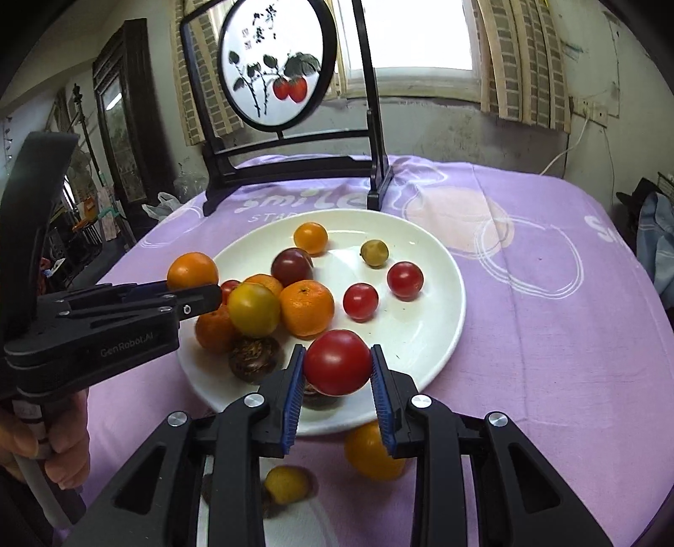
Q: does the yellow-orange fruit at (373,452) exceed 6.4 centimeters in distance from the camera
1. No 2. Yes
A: 2.
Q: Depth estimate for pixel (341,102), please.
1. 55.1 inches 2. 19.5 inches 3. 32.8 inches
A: 3.
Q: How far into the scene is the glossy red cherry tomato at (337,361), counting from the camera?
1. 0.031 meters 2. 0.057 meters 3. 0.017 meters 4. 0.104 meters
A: 4.
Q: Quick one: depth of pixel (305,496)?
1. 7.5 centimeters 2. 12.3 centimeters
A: 2.
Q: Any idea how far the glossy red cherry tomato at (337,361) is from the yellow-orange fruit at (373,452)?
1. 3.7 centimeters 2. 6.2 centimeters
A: 2.
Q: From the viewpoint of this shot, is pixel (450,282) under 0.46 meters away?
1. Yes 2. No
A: 1.
